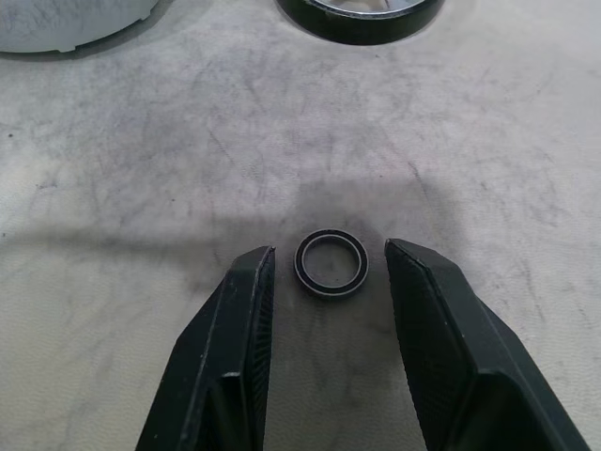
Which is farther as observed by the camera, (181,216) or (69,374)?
(181,216)

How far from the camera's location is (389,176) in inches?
4.75

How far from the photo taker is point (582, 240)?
110mm

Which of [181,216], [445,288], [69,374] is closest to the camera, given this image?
[445,288]

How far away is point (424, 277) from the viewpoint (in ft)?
0.243

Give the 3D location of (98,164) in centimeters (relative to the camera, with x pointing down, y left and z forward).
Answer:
(-2.0, 6.5, 12.2)

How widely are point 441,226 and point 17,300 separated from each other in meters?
0.124

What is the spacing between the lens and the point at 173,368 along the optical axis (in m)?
0.061

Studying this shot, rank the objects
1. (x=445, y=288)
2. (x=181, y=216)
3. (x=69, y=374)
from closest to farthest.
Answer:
(x=445, y=288) → (x=69, y=374) → (x=181, y=216)

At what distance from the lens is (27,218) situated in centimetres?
11.3

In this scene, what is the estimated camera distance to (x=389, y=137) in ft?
0.418

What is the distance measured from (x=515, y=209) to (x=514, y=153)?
0.023m

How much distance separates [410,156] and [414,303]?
0.205ft

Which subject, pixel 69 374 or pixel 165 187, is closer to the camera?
pixel 69 374

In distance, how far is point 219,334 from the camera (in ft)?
0.216

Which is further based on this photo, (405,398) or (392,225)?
(392,225)

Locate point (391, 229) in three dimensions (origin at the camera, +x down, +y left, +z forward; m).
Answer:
(0.001, -0.029, 0.112)

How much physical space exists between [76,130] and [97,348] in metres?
0.077

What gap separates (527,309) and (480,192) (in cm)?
3.8

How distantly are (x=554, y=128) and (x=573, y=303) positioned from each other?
0.065 meters

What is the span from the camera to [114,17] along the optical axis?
0.455 feet

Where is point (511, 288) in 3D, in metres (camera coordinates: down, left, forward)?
(0.018, -0.061, 0.103)

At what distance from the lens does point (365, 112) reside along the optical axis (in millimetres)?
132
